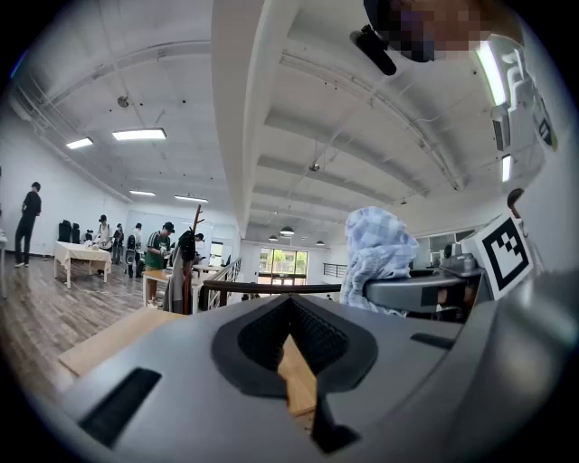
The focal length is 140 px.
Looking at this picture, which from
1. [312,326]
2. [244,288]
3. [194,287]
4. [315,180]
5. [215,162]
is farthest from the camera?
[315,180]

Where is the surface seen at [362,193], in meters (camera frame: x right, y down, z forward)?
(2.450, -1.167, 4.167)

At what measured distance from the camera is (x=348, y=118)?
6.019 ft

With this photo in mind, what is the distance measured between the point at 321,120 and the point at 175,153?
3593 mm

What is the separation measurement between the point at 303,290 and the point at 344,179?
12.366 feet

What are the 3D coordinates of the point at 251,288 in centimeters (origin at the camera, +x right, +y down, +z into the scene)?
(-31.1, 49.9, 107.0)

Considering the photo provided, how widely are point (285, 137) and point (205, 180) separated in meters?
3.12

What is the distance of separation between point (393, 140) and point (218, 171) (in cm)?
453.3

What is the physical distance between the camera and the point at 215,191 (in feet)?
15.66

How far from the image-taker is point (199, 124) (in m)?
1.99

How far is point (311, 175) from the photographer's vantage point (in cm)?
370.4

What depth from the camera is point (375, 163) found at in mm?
2688

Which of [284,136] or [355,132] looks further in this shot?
[284,136]

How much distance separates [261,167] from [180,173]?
2.77 m

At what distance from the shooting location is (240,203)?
2.27 metres

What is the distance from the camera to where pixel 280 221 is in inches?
239.25

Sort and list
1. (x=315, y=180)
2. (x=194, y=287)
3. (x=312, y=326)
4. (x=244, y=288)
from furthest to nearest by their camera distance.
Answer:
(x=315, y=180), (x=194, y=287), (x=244, y=288), (x=312, y=326)

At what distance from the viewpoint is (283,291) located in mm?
1135

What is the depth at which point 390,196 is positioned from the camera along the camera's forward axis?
4.40 m

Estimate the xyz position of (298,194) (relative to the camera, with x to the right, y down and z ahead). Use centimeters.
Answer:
(36.6, -124.9, 490.4)

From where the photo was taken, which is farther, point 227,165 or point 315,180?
point 315,180

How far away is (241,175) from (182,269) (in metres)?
1.15

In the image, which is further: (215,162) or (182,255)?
(215,162)
